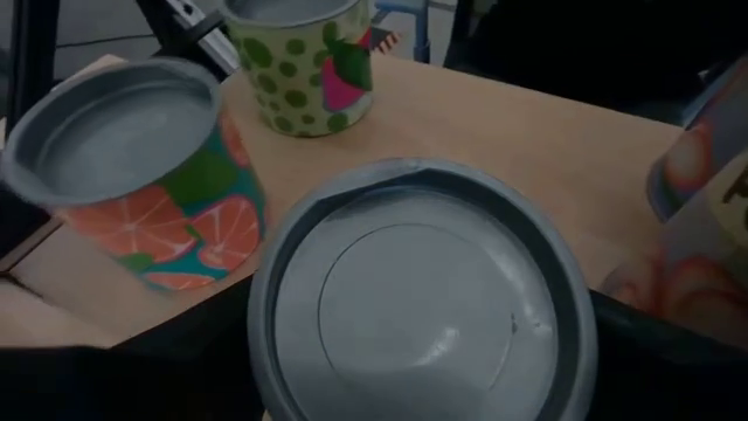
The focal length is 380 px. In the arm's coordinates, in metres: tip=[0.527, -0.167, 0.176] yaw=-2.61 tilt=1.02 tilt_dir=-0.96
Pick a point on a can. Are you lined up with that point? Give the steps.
Can: at (421, 305)
Where the gripper would land if it went straight down: (411, 279)
Gap right in the picture ≈ 0.002 m
Gap up in the picture ≈ -0.020 m
Picture right, in the arm's axes = (cos(yaw), sin(yaw)) = (cos(-2.61), sin(-2.61)) = (-0.862, -0.507)
Picture up, in the arm's axes = (-sin(yaw), cos(yaw)) = (0.507, -0.862)
Move = gap right × picture right + gap up × picture up = 0.002 × (-0.862, -0.507) + (-0.020) × (0.507, -0.862) = (-0.012, 0.016) m
Goal = tip + move = (0.527, -0.167) + (-0.012, 0.016) = (0.515, -0.151) m
Distance to move = √((-0.012)² + 0.016²) = 0.02000 m
Lined up (within 0.02 m)? 0.02000 ≥ 0.02, so no
